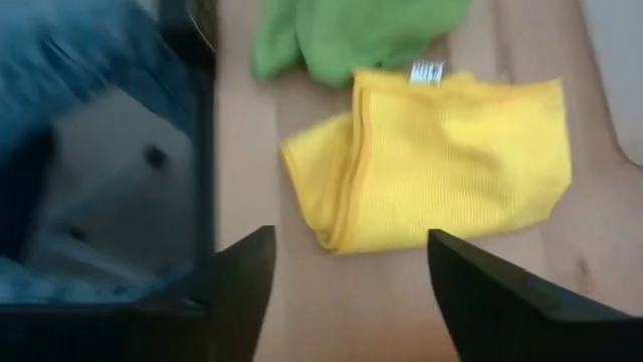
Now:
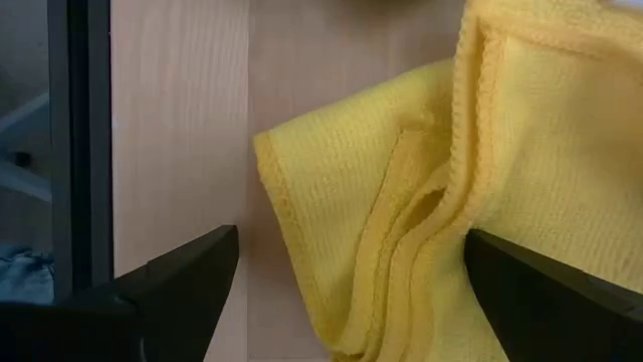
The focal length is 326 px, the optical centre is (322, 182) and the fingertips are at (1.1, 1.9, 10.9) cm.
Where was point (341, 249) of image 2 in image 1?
[317, 190]
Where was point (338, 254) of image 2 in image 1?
[316, 192]
